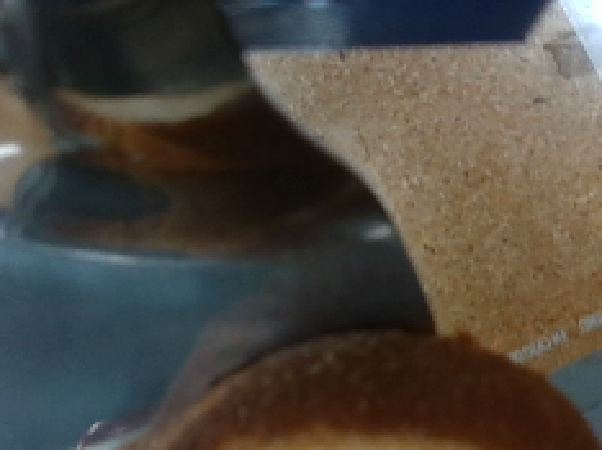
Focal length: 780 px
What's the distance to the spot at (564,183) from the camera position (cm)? 21.2 cm.
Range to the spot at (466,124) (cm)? 21.6 cm.
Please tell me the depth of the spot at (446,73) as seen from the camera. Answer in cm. 21.6 cm.
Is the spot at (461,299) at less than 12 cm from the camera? Nope.
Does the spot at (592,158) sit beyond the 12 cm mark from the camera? Yep.
